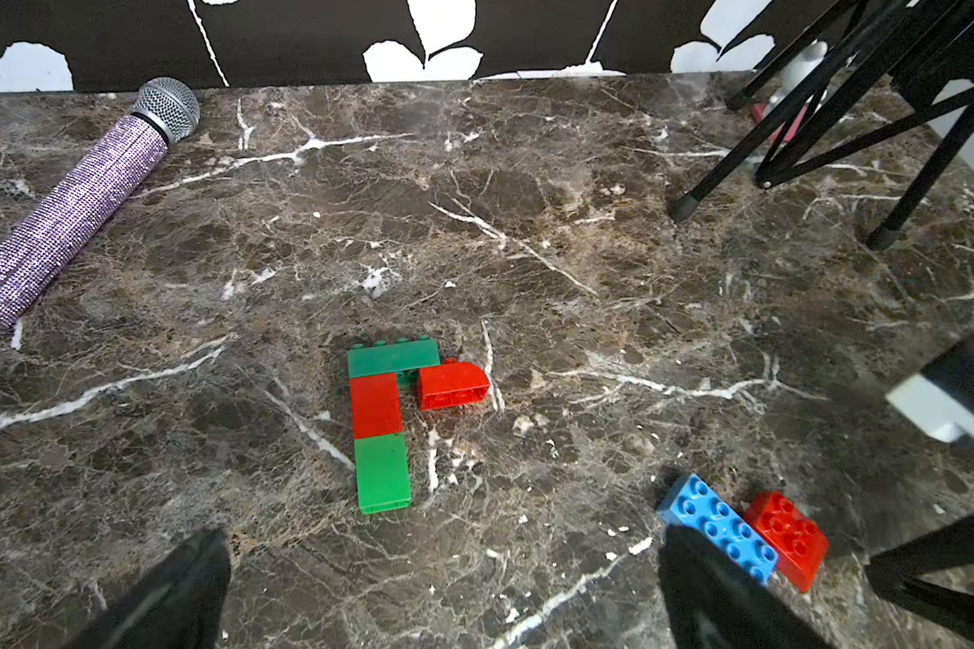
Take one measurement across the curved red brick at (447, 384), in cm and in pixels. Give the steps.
Actual size ≈ 4.9 cm
Edges: (417, 389), (488, 378)
Size in the image = √((488 − 417)² + (389 − 378)²) = 72 px
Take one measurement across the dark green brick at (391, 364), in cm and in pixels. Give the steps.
Actual size ≈ 6.3 cm
Edges: (348, 369), (439, 359)
Size in the image = √((439 − 348)² + (369 − 359)²) = 92 px
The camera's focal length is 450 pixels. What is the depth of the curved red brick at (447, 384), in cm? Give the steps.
Distance = focal length × actual size ÷ size in the image = 450 × 4.9 ÷ 72 = 30.6 cm
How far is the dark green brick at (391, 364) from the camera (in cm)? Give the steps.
Distance = focal length × actual size ÷ size in the image = 450 × 6.3 ÷ 92 = 30.8 cm
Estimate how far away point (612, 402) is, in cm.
34.2
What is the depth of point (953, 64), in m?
0.58
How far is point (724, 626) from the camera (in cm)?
7.6
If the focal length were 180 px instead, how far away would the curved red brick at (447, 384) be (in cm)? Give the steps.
Distance = focal length × actual size ÷ size in the image = 180 × 4.9 ÷ 72 = 12.3 cm
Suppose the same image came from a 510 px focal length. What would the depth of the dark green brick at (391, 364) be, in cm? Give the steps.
Distance = focal length × actual size ÷ size in the image = 510 × 6.3 ÷ 92 = 34.9 cm
